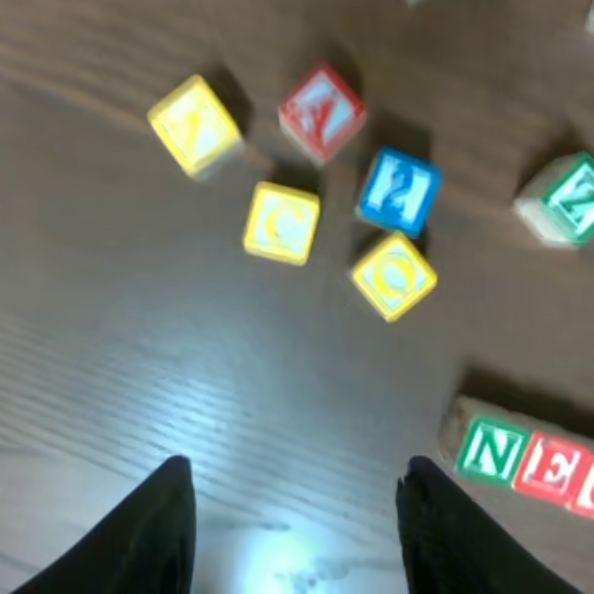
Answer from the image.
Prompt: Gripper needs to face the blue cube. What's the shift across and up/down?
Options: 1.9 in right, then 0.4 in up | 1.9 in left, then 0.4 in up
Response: 1.9 in right, then 0.4 in up

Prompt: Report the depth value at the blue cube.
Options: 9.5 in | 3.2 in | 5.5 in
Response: 9.5 in

